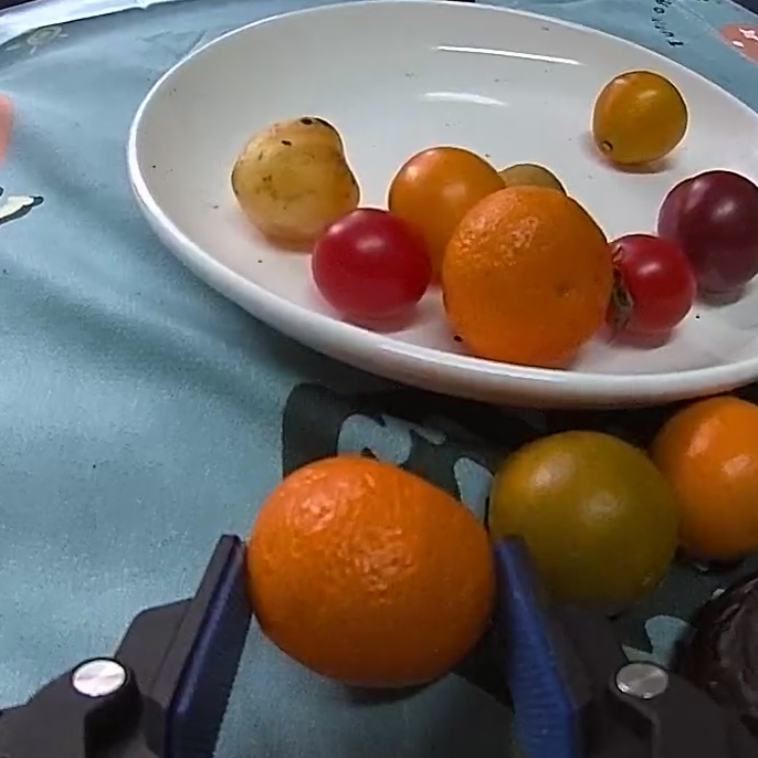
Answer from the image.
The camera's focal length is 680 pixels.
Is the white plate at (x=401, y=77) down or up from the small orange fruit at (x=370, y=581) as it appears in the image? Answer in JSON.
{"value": "up"}
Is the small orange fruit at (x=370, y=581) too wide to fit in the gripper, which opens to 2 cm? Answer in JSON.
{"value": true}
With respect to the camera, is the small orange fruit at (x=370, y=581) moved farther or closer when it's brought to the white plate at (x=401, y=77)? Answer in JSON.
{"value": "farther"}
